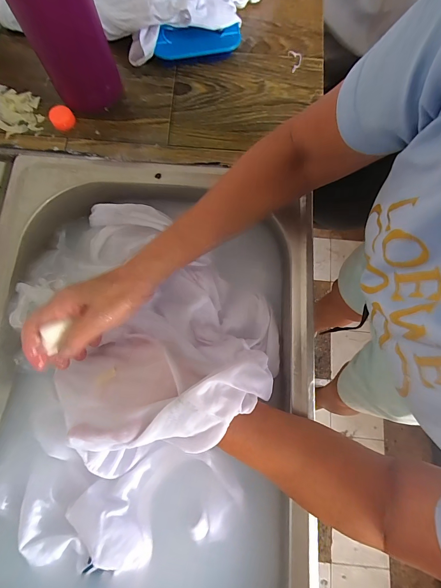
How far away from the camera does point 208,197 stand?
0.295 m

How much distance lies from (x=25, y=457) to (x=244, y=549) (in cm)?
27.4

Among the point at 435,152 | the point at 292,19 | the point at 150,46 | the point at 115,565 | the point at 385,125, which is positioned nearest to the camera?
the point at 435,152

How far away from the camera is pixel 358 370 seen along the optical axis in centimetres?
58.0

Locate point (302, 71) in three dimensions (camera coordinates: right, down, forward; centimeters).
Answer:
(12.4, -33.5, 43.8)

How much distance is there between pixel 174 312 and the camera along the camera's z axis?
38.7 centimetres

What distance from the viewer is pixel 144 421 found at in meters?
0.262

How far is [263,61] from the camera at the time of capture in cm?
44.1

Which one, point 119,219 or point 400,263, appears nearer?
point 400,263

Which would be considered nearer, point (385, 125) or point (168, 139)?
point (385, 125)

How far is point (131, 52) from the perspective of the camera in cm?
41.5

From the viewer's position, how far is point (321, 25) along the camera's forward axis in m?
0.460

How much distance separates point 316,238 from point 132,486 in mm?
1167

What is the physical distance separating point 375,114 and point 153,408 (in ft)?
0.976

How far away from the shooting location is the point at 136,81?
0.424 metres

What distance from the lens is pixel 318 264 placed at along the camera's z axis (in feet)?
4.109

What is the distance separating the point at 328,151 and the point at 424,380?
0.221 metres

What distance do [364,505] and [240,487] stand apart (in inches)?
5.50

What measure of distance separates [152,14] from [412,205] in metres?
0.409

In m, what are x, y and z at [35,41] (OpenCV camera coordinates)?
(-0.211, -0.288, 0.331)

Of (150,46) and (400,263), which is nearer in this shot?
(400,263)

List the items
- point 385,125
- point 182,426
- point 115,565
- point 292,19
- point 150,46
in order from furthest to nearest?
point 292,19
point 150,46
point 115,565
point 182,426
point 385,125

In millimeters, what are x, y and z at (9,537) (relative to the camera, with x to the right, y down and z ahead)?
(-232, 268, 319)
